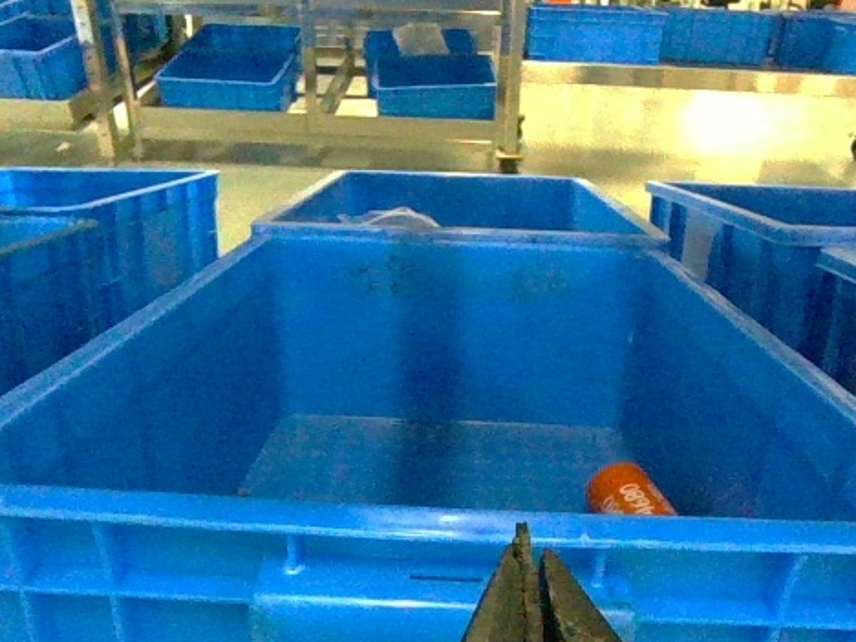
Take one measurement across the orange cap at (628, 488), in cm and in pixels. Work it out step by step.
Real span ≈ 4.3 cm
Endpoints: (588, 488), (655, 488)
Span in the image = 655 − 588 = 67 px
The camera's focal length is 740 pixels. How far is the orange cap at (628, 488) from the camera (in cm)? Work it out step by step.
Distance from the camera = focal length × real span ÷ span in the image = 740 × 4.3 ÷ 67 = 47.5 cm
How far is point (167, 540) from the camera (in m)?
0.202
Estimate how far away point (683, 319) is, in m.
0.483
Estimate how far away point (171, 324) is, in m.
0.377
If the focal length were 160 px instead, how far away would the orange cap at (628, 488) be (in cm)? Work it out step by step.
Distance from the camera = focal length × real span ÷ span in the image = 160 × 4.3 ÷ 67 = 10.3 cm
